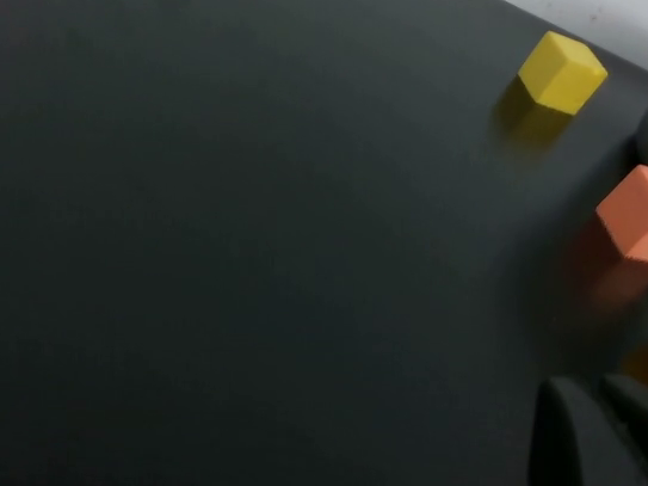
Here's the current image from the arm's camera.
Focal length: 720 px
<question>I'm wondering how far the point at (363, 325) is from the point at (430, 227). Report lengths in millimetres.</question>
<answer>81 millimetres</answer>
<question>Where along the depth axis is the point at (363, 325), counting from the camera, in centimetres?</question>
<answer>25.6 centimetres</answer>
